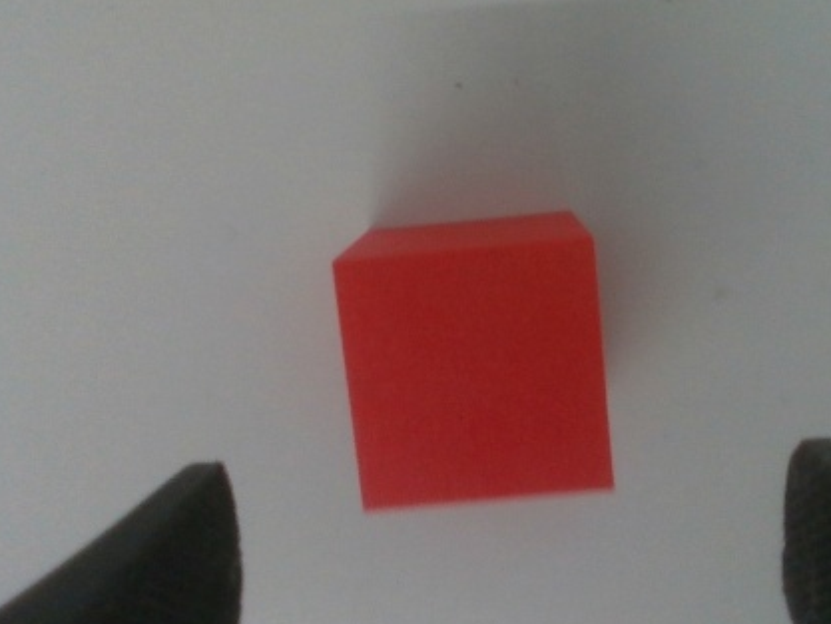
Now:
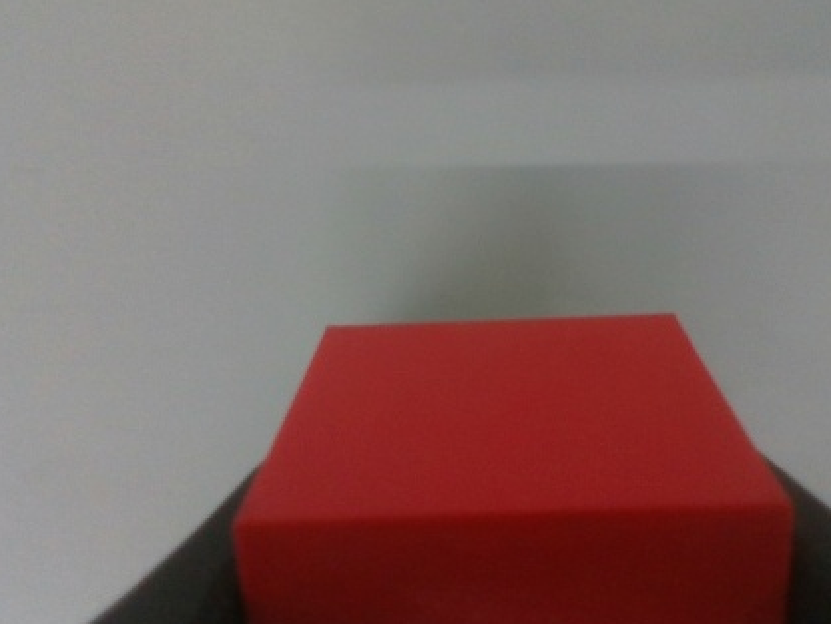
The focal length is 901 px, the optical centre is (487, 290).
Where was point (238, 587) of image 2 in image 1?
on the gripper
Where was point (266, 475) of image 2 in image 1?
on the gripper
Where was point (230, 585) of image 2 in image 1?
on the gripper
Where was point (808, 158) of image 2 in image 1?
out of view
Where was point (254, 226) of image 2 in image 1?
out of view
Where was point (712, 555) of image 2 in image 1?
on the gripper
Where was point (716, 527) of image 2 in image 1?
on the gripper
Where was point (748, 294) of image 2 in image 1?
out of view
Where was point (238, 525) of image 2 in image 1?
on the gripper
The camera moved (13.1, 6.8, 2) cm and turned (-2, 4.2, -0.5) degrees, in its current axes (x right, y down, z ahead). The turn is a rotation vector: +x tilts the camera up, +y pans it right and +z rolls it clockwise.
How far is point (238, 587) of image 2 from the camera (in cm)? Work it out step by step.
In image 1: it moves with the camera, so can't triangulate
Estimated depth: about 8.9 cm
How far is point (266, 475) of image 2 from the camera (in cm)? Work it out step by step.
In image 1: it moves with the camera, so can't triangulate
Estimated depth: about 9.5 cm
